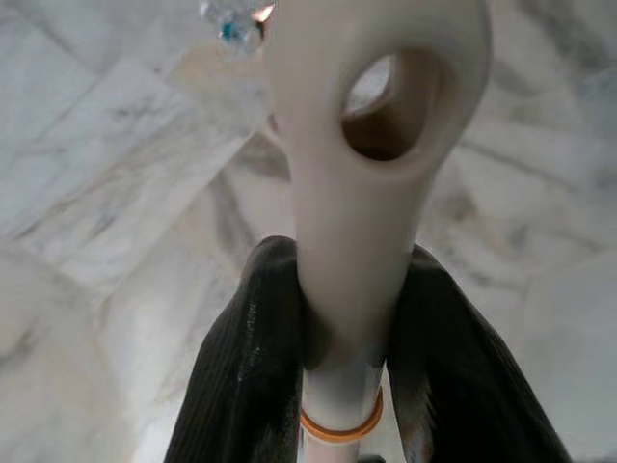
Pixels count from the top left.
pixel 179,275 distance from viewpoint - 71.3 cm
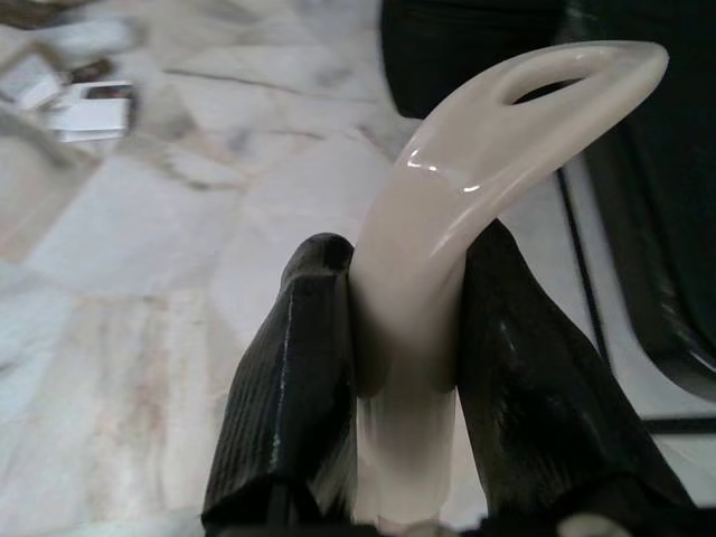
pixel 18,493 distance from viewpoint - 65.6 cm
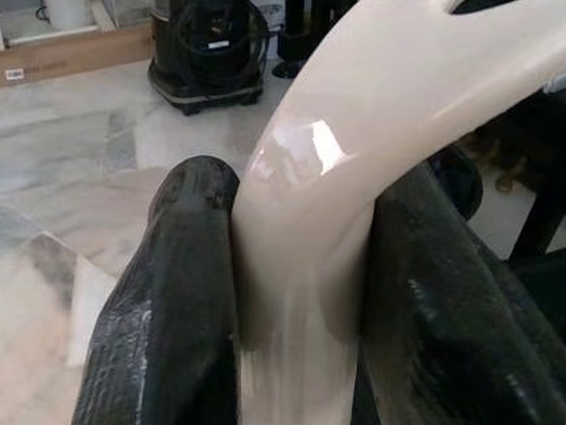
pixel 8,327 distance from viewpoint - 92.5 cm
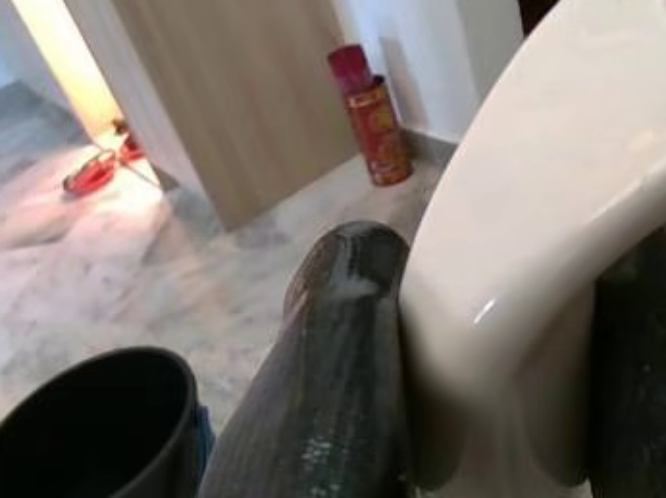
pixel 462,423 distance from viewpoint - 7.1 cm
